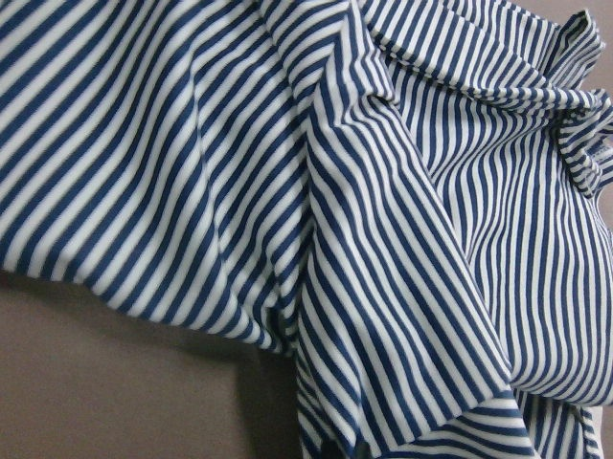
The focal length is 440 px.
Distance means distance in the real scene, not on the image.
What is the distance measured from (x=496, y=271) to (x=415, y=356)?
84 mm

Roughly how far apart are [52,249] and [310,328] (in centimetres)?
8.1

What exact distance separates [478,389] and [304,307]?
0.062 m

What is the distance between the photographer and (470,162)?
0.729ft

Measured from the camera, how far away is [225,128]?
0.159 meters

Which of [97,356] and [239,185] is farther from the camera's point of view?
[239,185]

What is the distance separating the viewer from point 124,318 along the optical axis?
0.144 meters

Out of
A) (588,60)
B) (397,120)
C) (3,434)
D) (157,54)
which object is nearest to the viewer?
(3,434)

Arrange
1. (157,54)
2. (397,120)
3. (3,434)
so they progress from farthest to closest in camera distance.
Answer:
(397,120) > (157,54) > (3,434)

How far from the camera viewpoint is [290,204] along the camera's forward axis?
0.153 metres

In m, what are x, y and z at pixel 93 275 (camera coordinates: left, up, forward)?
(0.064, -0.014, 0.131)

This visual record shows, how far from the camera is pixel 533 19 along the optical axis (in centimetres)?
25.3

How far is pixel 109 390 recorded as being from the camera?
13.7 centimetres

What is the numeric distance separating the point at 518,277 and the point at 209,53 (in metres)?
0.170

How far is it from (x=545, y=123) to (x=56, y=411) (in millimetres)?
259

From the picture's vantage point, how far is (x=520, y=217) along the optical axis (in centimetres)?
22.6

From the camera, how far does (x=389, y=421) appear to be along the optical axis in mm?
142

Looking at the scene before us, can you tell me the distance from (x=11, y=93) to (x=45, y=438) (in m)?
0.102

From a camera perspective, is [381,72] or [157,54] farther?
[381,72]

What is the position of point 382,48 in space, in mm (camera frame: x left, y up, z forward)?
(-35, 84, 205)

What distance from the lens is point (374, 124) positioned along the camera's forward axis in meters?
0.157

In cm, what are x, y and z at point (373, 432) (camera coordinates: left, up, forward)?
(-2.1, -6.7, 14.5)
